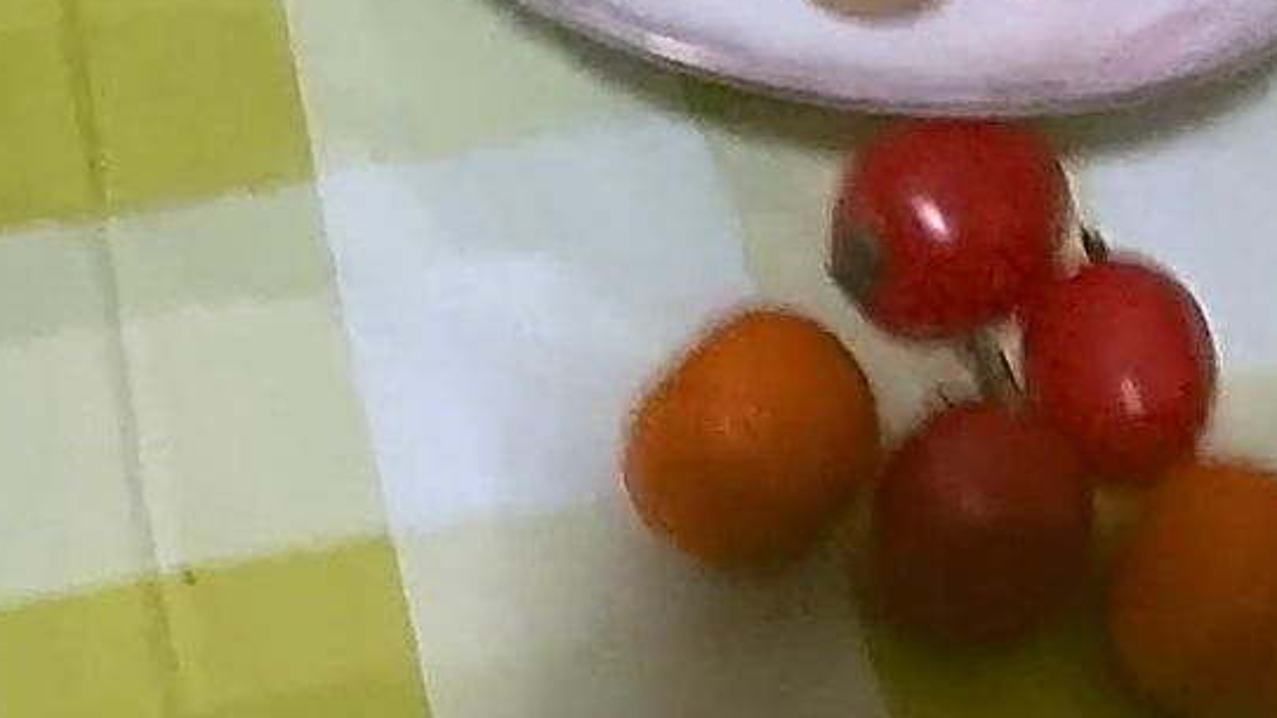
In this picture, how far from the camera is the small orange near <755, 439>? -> About 0.207 m.
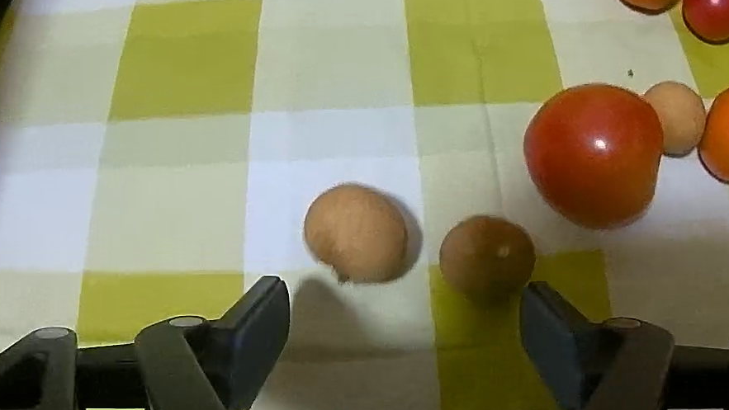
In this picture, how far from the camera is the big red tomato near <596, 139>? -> About 0.165 m.
